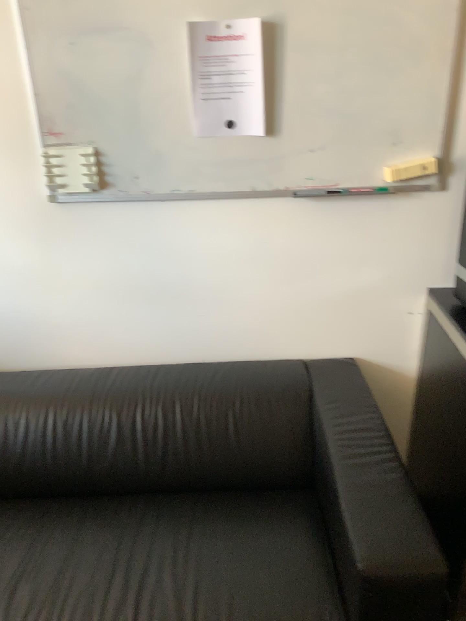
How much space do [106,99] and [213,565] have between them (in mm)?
1304

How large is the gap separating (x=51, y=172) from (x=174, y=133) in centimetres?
40

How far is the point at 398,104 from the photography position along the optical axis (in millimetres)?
1463

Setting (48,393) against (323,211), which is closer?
(323,211)

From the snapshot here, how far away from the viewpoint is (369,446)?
1501mm

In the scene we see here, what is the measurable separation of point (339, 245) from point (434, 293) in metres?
0.35

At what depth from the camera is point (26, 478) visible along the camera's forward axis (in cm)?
165

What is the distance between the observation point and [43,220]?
5.45 ft

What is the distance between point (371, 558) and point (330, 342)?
84cm

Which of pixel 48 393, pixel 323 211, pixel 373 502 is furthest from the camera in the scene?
pixel 48 393

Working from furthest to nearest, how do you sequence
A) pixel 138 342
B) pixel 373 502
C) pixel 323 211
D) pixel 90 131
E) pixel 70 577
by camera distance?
pixel 138 342 > pixel 323 211 > pixel 90 131 > pixel 70 577 > pixel 373 502

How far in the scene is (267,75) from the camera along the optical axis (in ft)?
4.71

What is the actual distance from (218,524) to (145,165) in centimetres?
108

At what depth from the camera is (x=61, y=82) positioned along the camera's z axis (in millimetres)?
1470

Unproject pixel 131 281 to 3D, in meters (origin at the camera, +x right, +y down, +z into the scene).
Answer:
(-0.34, -0.08, 1.74)

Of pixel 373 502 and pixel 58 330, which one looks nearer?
pixel 373 502

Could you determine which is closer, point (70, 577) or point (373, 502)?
point (373, 502)

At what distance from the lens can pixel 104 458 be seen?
1.63 m

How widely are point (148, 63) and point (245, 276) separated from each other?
2.31 feet

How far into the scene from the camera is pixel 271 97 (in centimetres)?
146

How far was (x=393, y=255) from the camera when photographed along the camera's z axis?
1668 millimetres

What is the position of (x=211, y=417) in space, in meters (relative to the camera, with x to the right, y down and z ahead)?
(-0.07, 0.36, 1.63)

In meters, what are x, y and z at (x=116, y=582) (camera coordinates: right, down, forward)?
(-0.29, 0.70, 1.28)
